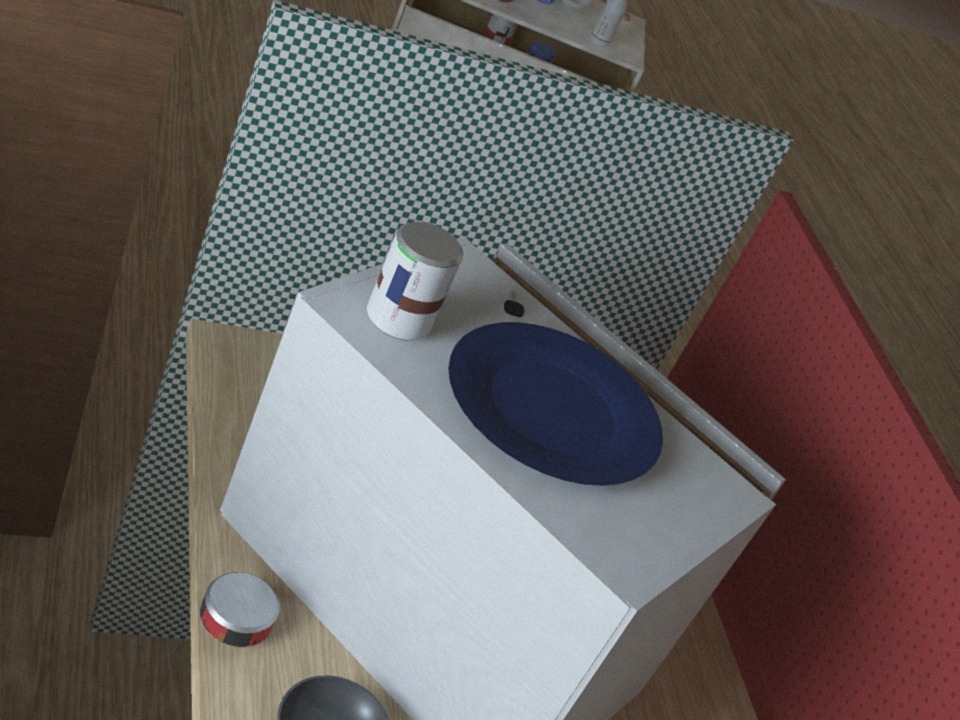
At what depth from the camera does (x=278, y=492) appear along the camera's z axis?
155.3cm

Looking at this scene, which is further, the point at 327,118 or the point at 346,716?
the point at 327,118

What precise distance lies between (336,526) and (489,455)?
0.806 ft

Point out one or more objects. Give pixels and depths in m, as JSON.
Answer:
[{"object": "can", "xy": [239, 609], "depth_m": 1.497}, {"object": "plate", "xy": [555, 403], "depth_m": 1.447}]

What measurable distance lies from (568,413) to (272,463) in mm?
354

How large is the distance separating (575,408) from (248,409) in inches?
21.08

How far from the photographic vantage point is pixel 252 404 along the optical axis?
5.919ft

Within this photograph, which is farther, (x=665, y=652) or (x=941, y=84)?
(x=941, y=84)

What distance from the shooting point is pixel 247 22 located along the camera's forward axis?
415.6 centimetres

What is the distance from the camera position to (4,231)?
196.7cm

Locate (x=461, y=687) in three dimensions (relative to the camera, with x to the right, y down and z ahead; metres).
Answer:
(-0.020, 0.352, 1.445)

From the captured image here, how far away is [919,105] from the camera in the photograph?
5777 millimetres

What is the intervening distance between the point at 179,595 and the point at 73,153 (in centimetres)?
79.7

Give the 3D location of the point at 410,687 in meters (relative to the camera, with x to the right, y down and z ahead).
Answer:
(-0.078, 0.366, 1.500)

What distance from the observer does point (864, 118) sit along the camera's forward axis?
5430mm

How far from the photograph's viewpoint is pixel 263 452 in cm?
154.9

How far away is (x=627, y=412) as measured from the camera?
1.47 metres

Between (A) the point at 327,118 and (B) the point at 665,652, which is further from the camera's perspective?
(A) the point at 327,118
